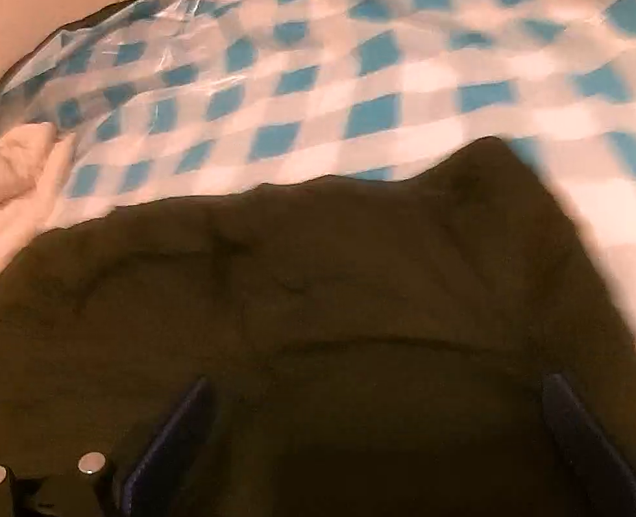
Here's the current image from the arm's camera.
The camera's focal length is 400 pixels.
Of pixel (x=311, y=49) and the checked cover at (x=507, y=91), the lower depth value goes to the checked cover at (x=507, y=91).
Measured in 3D, the distance from pixel (x=307, y=26) to the checked cover at (x=507, y=91) is 0.303 m.
In this photo, of pixel (x=385, y=12) and pixel (x=392, y=161), the more distant one is pixel (x=385, y=12).
The distance from pixel (x=351, y=37) to pixel (x=392, y=161) is 0.246 m.
Depth-wise, of pixel (x=57, y=145) and pixel (x=307, y=26), the nearer is pixel (x=307, y=26).
